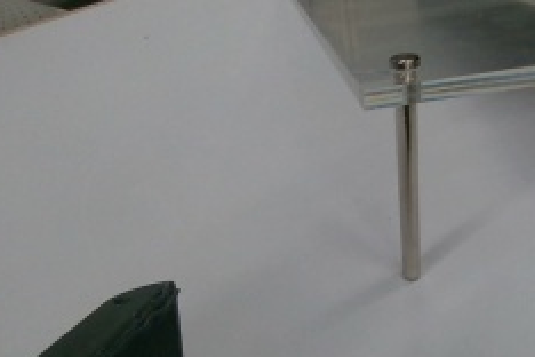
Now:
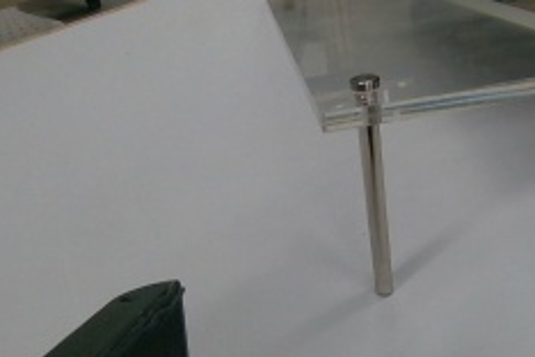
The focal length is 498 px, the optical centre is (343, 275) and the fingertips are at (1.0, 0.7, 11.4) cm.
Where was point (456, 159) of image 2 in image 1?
[481, 146]
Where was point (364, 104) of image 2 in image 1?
[403, 83]
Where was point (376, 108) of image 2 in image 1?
[415, 87]
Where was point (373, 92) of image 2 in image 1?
[413, 71]
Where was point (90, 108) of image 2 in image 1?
[107, 91]
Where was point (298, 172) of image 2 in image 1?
[323, 158]
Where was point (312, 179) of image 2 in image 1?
[337, 165]
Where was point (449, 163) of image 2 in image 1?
[475, 151]
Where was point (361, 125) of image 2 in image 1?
[400, 103]
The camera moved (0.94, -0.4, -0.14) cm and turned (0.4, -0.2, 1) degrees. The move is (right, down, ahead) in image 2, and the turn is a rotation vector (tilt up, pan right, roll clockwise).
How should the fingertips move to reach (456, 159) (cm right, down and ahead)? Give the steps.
Match in image 1: (481, 146)
Lens distortion: small
Without the rotation = (481, 146) rotated by (-0.4, 0.2, -1) degrees = (480, 147)
Disparity in x = 480 - 456 = 24 px
Pixels from centre = 480 - 343 = 137 px
Depth = (focal length * move right - pixels from centre * move ahead) / disparity = (498 * 0.94 - 137 * (-0.14)) / 24 = (468.12 - (-19.18)) / 24 = 487.3 / 24 = 20.3 cm
Right of the camera = (x - centre x) * depth / focal length = (456 - 343) * 20.3 / 498 = 4.6 cm
Down from the camera = (y - centre y) * depth / focal length = (159 - 275) * 20.3 / 498 = -4.7 cm
From the fingertips = (right, down, depth) - fingertips = (4.6, -4.7, 20.3) - (1.0, 0.7, 11.4) = (3.6, -5.4, 8.9) cm
Between the fingers? no
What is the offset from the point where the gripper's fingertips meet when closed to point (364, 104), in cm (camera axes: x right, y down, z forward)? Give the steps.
Match in image 1: (403, 83)
Lens distortion: small
Without the rotation = (403, 83) rotated by (-0.4, 0.2, -1) degrees = (401, 86)
Disparity in x = 401 - 364 = 37 px
Pixels from centre = 401 - 343 = 58 px
Depth = (focal length * move right - pixels from centre * move ahead) / disparity = (498 * 0.94 - 58 * (-0.14)) / 37 = (468.12 - (-8.12)) / 37 = 476.24 / 37 = 12.9 cm
Right of the camera = (x - centre x) * depth / focal length = (364 - 343) * 12.9 / 498 = 0.5 cm
Down from the camera = (y - centre y) * depth / focal length = (104 - 275) * 12.9 / 498 = -4.4 cm
From the fingertips = (right, down, depth) - fingertips = (0.5, -4.4, 12.9) - (1.0, 0.7, 11.4) = (-0.5, -5.1, 1.5) cm
Between the fingers? no
